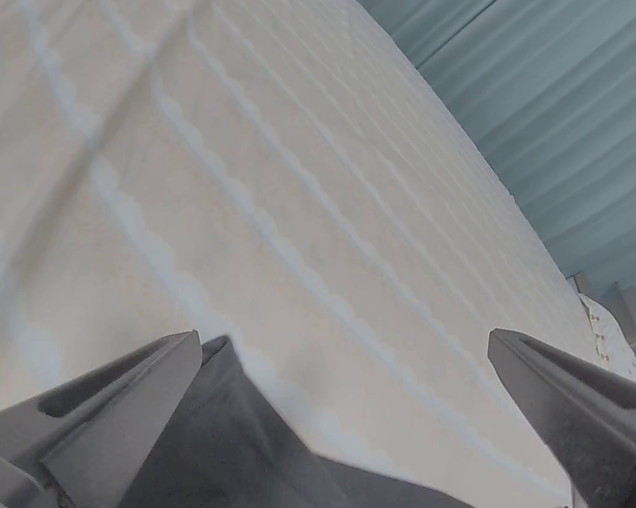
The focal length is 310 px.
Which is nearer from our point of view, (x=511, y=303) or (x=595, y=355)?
(x=511, y=303)

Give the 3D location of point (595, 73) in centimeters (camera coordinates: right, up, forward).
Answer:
(108.8, 65.2, 80.6)

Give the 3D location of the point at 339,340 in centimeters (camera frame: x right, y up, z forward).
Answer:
(1.5, -6.2, 22.7)

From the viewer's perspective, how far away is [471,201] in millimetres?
588

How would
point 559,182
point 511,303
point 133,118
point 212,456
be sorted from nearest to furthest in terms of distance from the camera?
point 212,456
point 133,118
point 511,303
point 559,182

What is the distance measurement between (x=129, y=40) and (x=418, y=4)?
4.205 ft

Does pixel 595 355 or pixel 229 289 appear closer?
pixel 229 289

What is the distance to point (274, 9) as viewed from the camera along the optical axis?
0.401 metres

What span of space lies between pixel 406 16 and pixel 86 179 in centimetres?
137.7

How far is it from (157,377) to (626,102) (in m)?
1.571

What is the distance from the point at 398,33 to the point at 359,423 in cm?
139.2

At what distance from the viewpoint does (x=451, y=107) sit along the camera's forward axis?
3.798 feet

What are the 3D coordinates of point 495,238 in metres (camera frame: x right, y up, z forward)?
(0.367, 0.021, 0.595)

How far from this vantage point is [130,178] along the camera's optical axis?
16.9 cm

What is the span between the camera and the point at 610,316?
3.155 ft

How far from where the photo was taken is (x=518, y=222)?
2.774 ft

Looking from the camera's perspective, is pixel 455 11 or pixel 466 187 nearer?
pixel 466 187

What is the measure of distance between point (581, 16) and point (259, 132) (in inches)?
53.93

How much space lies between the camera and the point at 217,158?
0.219 meters

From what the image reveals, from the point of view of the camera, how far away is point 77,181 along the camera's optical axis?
0.145 m

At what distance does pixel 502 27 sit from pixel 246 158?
1.281 meters

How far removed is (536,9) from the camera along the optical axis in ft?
2.574

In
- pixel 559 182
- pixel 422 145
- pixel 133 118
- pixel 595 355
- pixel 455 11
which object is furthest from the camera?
pixel 559 182
